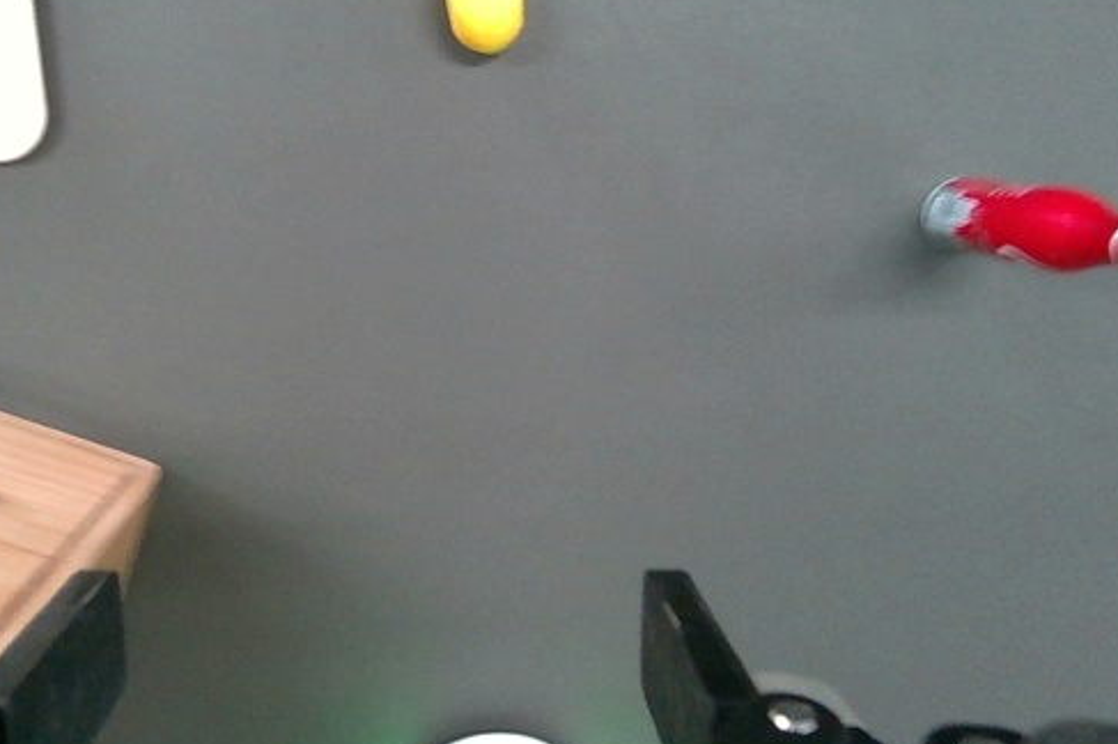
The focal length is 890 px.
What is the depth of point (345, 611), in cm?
66.7
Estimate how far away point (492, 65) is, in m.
0.599
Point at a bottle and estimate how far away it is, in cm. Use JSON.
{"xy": [1047, 226], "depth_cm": 50.8}
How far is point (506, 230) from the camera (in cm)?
62.0
